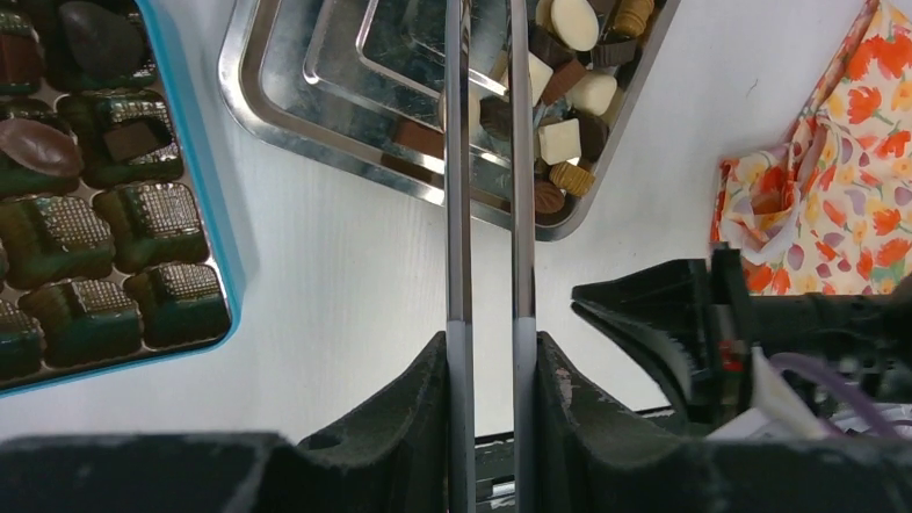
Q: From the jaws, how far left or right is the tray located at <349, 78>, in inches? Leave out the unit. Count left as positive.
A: 3.4
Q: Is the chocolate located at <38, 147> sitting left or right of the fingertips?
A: left
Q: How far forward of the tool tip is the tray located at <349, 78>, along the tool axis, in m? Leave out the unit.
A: 0.205
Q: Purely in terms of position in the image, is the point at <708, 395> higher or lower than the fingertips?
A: lower
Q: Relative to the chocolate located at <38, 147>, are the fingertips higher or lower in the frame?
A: lower
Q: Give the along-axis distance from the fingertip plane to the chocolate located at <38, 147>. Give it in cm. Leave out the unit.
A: 11.4
